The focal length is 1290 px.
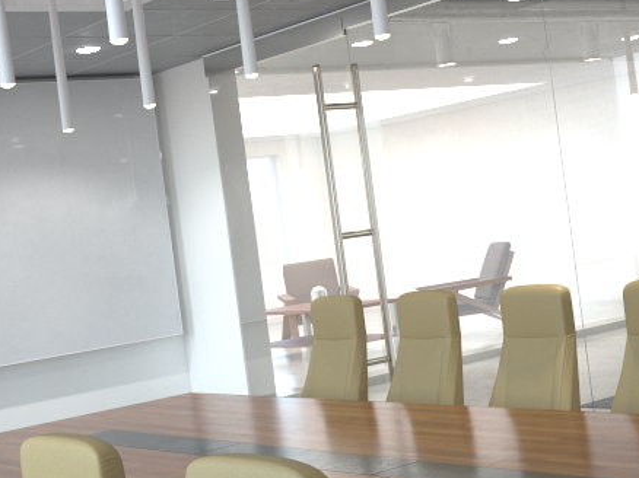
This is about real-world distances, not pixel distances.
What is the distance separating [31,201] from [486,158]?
173 inches

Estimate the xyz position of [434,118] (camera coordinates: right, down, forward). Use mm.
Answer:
(837, -882, 9517)

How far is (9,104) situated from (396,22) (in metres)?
3.73

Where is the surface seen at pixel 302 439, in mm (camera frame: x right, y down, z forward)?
(-77, 904, 5836)

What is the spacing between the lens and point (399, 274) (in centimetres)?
1000

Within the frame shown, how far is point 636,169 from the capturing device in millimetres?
8158

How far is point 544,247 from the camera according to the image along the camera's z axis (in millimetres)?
8814

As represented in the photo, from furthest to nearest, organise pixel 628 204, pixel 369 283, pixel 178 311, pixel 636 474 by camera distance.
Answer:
pixel 178 311, pixel 369 283, pixel 628 204, pixel 636 474

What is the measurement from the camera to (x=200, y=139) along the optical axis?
39.3 feet

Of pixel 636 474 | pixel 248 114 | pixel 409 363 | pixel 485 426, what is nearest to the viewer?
pixel 636 474

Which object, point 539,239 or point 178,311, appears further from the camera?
point 178,311

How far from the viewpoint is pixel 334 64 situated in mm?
10328

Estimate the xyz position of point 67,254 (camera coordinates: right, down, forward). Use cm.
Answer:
(-228, 14, 1163)

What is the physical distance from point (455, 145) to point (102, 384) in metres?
4.47

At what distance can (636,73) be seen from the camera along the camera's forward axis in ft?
26.5

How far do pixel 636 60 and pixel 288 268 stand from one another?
4.00 meters

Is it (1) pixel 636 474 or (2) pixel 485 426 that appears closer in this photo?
(1) pixel 636 474

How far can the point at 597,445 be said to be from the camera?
16.0ft

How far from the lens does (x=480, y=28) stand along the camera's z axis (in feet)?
29.7

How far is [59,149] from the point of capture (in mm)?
11642

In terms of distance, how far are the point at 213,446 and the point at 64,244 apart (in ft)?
19.8

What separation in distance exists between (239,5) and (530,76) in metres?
2.93

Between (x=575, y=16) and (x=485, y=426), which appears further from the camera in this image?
(x=575, y=16)
